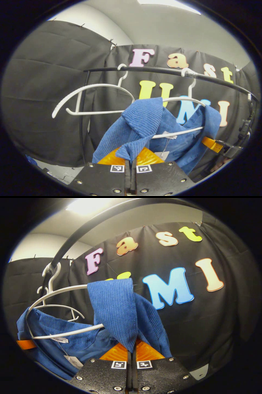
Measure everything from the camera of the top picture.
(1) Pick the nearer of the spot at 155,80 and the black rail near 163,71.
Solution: The black rail near 163,71
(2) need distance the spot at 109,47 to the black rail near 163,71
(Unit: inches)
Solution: About 52.6 inches
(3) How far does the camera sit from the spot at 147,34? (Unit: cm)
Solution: About 190.9 centimetres
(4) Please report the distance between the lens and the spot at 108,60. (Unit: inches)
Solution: About 42.8 inches
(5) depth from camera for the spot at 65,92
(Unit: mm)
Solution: About 725 millimetres
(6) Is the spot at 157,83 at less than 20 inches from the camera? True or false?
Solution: False
